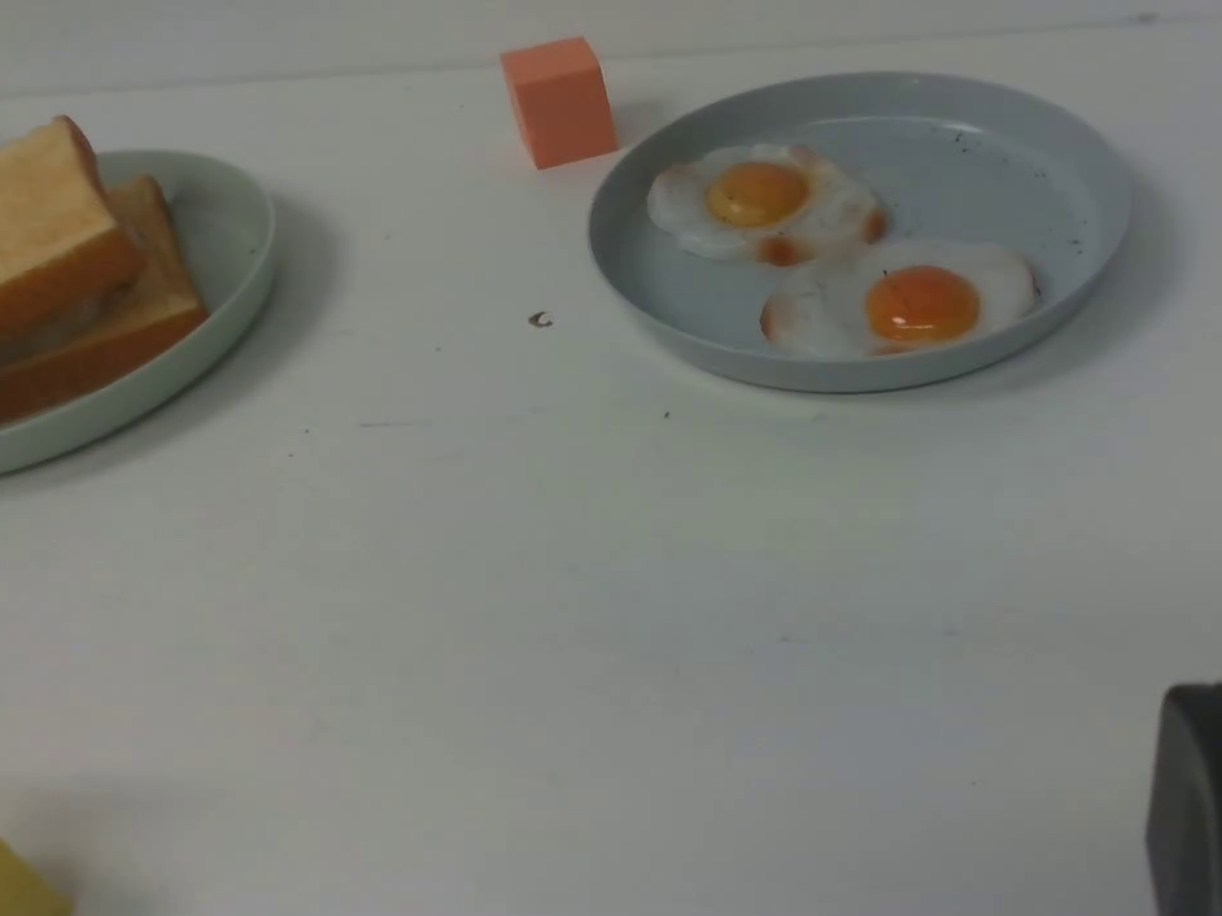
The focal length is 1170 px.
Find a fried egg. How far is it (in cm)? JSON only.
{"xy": [763, 203], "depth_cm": 43.2}
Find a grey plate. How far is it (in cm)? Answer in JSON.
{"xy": [221, 203], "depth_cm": 46.8}
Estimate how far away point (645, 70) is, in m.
0.546
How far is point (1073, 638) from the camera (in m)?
0.293
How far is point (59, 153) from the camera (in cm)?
41.5
